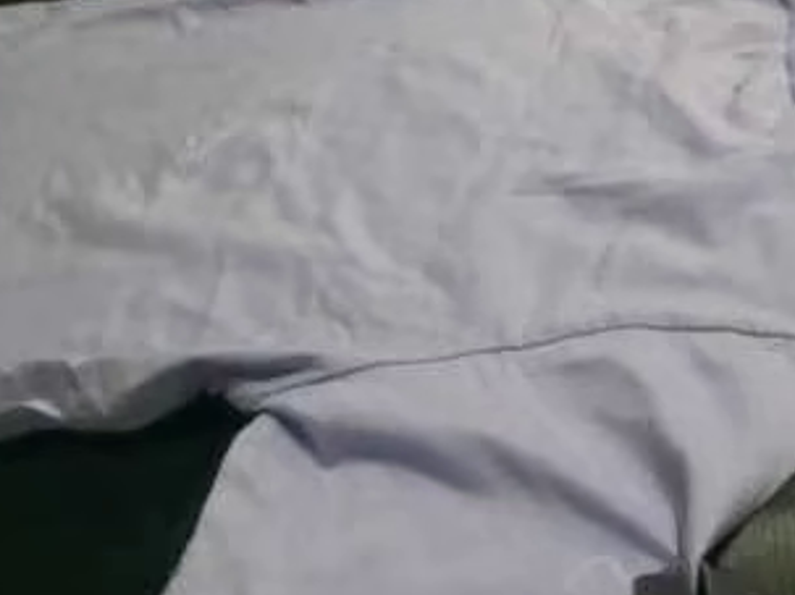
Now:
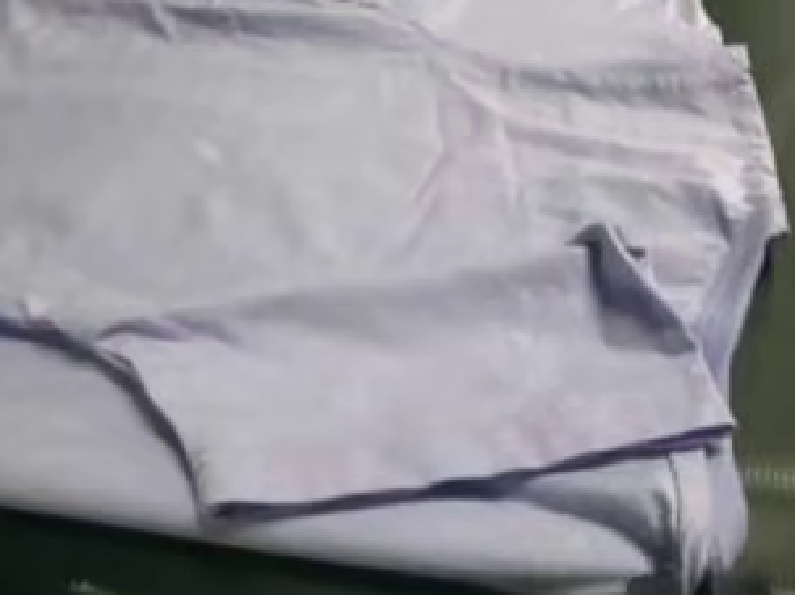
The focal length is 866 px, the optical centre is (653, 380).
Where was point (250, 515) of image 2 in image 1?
moved
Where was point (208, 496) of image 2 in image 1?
moved
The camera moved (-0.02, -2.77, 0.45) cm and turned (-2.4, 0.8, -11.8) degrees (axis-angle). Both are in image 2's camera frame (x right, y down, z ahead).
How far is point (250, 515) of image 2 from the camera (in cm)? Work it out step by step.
In image 1: it moved, so can't triangulate
Depth ≈ 25.0 cm
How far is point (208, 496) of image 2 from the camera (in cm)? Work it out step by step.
In image 1: it moved, so can't triangulate
Depth ≈ 24.5 cm
